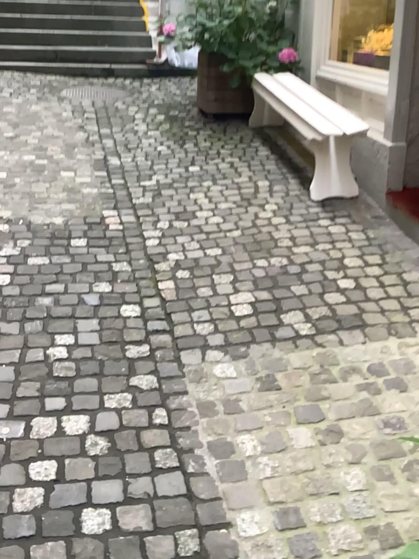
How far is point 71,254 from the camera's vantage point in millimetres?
3567

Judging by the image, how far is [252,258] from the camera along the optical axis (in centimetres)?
355

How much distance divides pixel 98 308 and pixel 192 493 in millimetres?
1151

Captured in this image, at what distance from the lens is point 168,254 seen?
361 cm

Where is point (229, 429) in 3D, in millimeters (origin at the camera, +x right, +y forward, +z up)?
(65, 2425, -498)

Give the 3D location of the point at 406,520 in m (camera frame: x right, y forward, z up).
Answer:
(0.55, 2.05, -0.67)

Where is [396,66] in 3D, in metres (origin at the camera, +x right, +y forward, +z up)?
(1.06, 3.93, 1.19)

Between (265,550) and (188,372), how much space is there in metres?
0.87

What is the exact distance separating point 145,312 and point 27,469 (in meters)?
1.05

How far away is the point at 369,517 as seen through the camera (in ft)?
6.76

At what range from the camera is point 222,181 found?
15.1 ft

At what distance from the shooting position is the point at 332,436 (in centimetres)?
236

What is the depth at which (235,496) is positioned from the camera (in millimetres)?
2154

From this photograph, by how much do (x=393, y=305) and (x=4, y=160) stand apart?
9.73 ft

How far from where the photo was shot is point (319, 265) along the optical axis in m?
3.46

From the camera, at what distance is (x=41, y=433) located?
2.34m

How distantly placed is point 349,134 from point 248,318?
1.78 meters
